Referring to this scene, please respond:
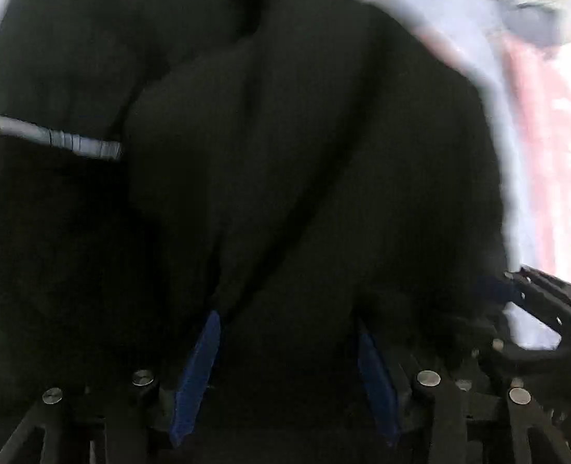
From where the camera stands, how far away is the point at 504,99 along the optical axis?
50.7cm

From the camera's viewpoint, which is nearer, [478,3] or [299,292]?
[299,292]

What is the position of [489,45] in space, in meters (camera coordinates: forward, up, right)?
(0.516, 0.415, 0.456)

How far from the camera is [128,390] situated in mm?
69

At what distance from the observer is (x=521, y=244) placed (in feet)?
1.516

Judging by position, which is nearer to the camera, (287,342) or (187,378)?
(187,378)

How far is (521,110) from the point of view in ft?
1.752

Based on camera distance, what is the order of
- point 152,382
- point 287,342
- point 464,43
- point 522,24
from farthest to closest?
point 522,24
point 464,43
point 287,342
point 152,382

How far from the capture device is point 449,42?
0.396 metres

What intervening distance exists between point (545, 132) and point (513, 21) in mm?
394

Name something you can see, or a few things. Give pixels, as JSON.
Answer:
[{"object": "garment", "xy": [295, 167]}]

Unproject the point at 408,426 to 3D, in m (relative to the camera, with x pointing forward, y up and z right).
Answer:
(0.064, -0.048, 0.030)

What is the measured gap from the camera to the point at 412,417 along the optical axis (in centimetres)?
6.7

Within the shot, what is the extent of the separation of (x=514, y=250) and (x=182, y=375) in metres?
0.551

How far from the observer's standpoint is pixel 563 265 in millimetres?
482

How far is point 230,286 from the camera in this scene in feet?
0.372

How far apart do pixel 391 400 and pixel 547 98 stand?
2.711 ft

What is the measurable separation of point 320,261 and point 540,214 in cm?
64.5
